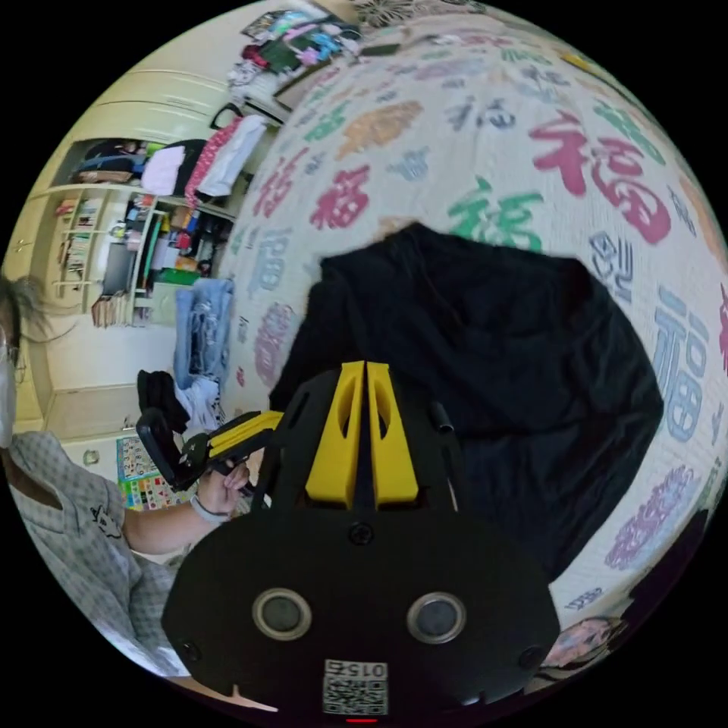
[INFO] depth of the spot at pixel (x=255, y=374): 44 cm.
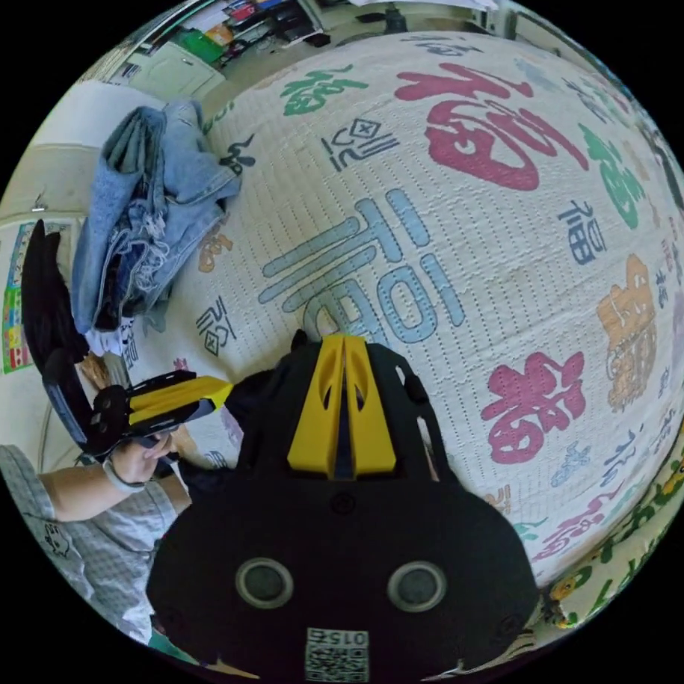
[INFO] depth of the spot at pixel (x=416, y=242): 17 cm.
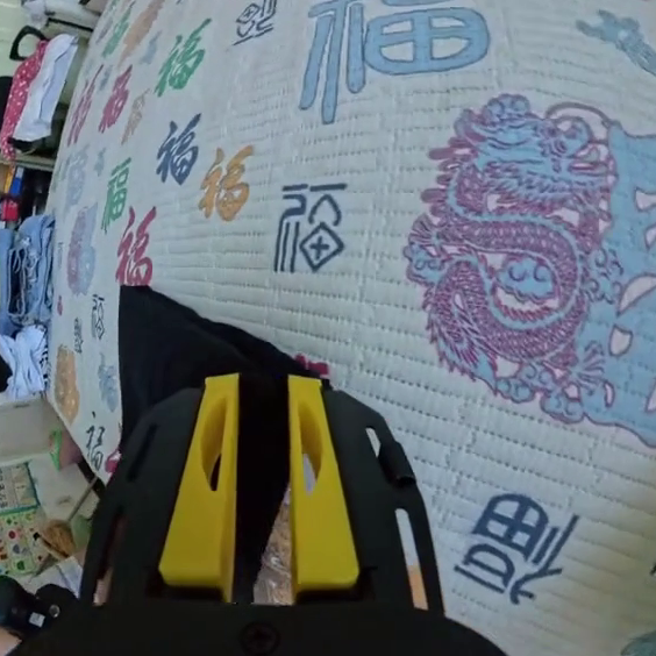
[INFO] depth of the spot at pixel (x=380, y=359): 20 cm.
